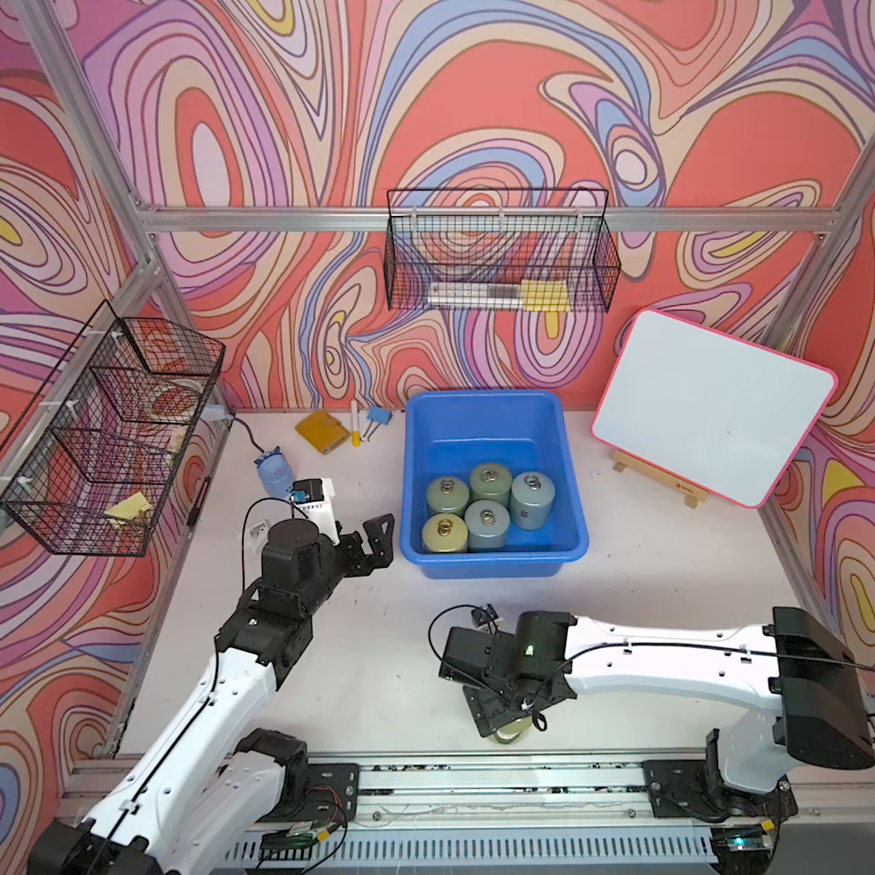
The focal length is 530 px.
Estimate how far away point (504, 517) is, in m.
0.94
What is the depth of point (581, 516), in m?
0.90
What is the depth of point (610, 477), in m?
1.11
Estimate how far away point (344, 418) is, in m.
1.22
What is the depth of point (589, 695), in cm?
50.7
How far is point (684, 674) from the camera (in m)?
0.46
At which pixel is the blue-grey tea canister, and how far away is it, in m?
(487, 522), 0.927 m
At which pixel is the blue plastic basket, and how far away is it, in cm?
(446, 434), 114.8 cm
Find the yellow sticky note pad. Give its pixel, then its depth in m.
(324, 433), 1.175 m
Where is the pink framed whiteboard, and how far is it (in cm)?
(726, 429), 97.4 cm
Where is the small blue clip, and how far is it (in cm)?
(377, 415), 121.4 cm
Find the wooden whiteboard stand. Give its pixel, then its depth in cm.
(622, 461), 108.0 cm
